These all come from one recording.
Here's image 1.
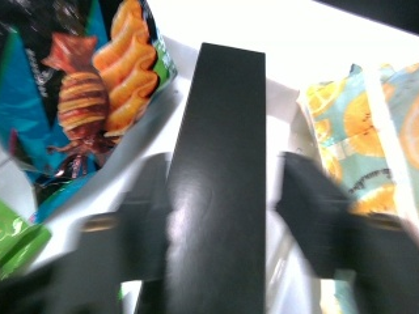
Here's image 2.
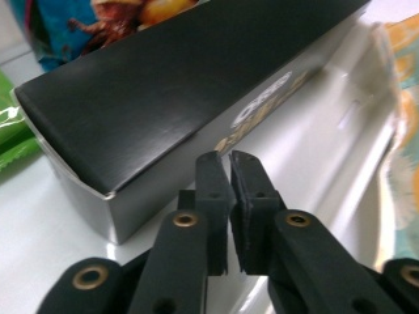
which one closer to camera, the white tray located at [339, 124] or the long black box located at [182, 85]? Pretty sure it's the long black box.
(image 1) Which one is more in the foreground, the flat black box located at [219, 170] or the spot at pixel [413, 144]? It looks like the flat black box located at [219, 170] is nearer.
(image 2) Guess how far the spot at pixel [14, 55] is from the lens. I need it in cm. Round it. 16 centimetres, roughly.
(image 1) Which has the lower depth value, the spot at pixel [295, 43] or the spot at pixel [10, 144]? The spot at pixel [10, 144] is closer to the camera.
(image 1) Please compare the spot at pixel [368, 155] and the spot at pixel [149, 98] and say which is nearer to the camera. I'd say the spot at pixel [368, 155].
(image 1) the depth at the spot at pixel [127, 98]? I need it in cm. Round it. Depth: 17 centimetres.
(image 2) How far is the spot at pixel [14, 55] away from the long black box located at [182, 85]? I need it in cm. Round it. The distance is about 13 centimetres.
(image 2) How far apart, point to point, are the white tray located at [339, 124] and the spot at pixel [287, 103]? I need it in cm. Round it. 4 centimetres
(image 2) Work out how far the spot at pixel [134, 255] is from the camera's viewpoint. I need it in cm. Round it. It's 12 centimetres away.
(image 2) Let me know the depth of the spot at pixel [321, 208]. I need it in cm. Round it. Somewhere near 15 centimetres.
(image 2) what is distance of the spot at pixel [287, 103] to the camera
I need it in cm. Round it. That's 19 centimetres.
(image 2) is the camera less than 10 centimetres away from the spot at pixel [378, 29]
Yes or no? no
